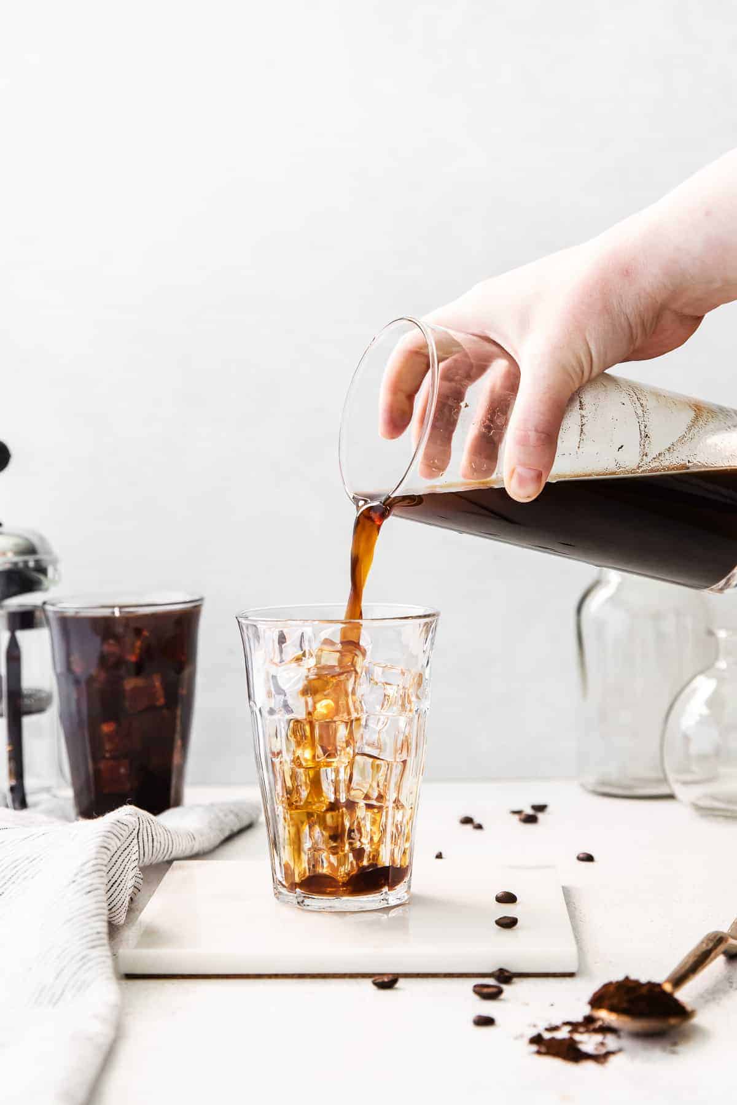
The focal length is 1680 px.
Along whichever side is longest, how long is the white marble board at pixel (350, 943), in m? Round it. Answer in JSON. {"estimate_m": 0.19}
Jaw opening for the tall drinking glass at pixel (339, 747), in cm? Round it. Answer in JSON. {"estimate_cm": 7}
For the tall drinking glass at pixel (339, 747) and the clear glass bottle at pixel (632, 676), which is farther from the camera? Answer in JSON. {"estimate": "clear glass bottle"}
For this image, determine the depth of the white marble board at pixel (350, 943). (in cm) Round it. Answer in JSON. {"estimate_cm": 70}
